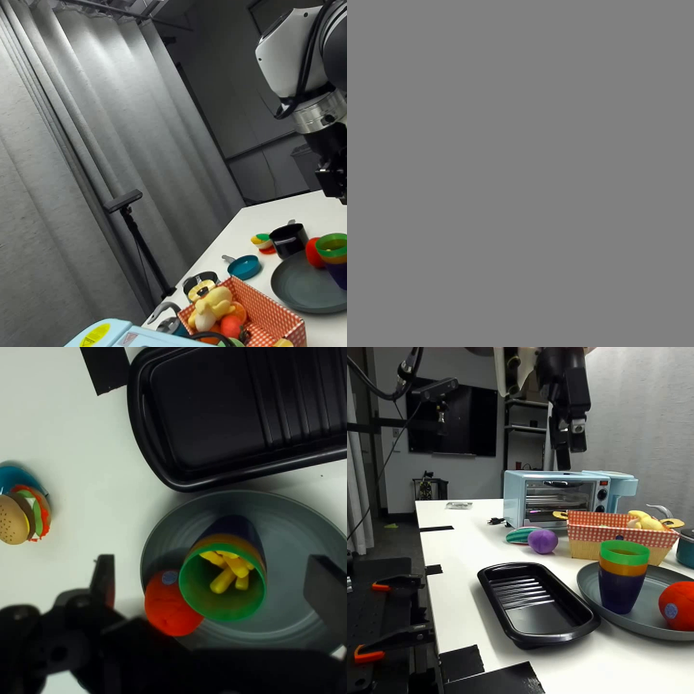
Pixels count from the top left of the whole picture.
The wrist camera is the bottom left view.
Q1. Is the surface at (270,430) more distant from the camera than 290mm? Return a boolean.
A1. True

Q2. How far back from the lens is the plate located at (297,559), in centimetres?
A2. 42.1cm.

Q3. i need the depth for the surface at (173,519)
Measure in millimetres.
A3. 420mm.

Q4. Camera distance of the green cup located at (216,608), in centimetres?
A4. 35.1cm.

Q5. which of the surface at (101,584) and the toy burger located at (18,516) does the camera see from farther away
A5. The toy burger located at (18,516).

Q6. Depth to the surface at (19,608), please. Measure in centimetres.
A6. 10.5cm.

